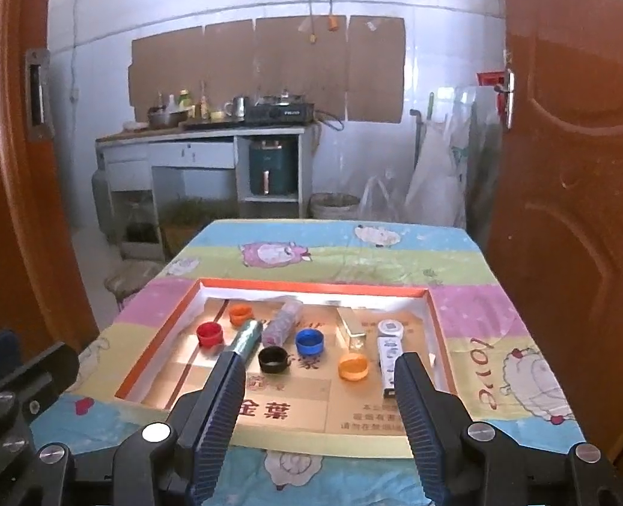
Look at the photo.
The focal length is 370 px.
distance from camera to point 86,250 (cm)	228
more distant of point 545,268 / point 110,343	point 545,268
lens-to-point 613,143 distance (cm)	49
point 110,343 → point 86,250 length (cm)	232
point 545,268 to point 167,349 straight line (cm)	83
